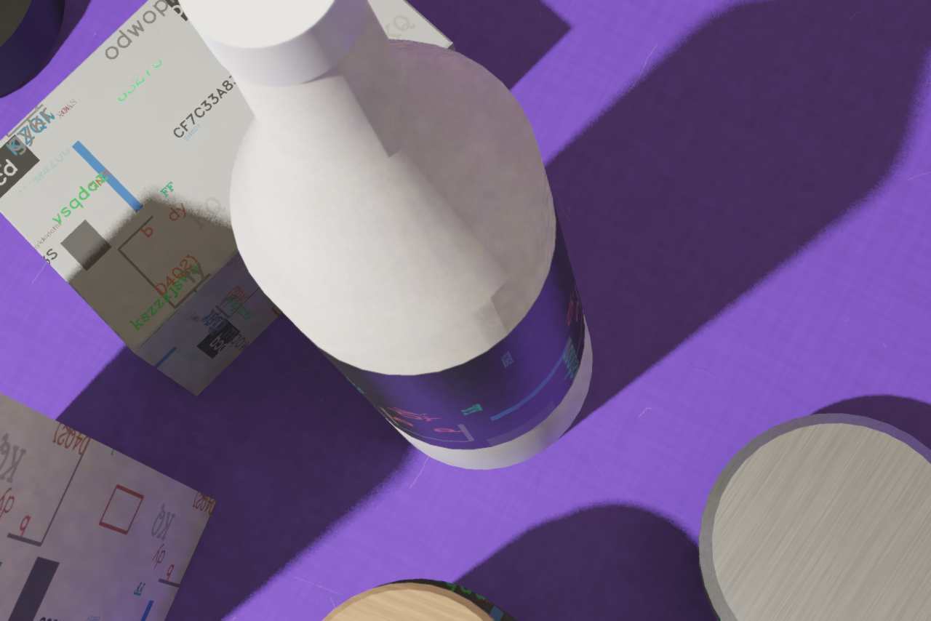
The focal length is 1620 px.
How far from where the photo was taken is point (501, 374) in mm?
437

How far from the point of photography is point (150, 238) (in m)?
0.520

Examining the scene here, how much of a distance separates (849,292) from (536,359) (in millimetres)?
152

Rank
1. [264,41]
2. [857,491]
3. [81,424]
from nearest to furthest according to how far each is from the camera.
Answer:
[264,41], [857,491], [81,424]

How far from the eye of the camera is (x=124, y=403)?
0.579 meters

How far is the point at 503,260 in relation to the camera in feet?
1.224

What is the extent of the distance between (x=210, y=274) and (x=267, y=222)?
0.157 m

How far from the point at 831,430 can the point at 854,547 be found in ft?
0.121

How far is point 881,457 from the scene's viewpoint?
50.3 cm

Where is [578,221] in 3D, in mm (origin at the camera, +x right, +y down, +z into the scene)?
(40, -31, 573)

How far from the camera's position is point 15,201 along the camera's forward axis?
530 mm

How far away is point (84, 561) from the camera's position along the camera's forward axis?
473 millimetres

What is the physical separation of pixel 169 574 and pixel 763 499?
199 millimetres

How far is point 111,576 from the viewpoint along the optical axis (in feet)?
1.631

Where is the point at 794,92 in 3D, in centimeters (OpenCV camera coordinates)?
(11.6, -7.7, 57.4)

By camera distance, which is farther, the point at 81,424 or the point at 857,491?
the point at 81,424

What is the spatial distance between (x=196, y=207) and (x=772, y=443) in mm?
198

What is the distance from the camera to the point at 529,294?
40.4 cm

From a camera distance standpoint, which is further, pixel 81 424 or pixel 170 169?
pixel 81 424

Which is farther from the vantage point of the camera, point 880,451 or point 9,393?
point 9,393

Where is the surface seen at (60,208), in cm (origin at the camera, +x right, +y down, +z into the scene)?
(-13.2, -3.3, 52.7)

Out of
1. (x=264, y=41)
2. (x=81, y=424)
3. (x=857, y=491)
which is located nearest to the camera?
(x=264, y=41)

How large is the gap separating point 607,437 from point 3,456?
22.2 centimetres
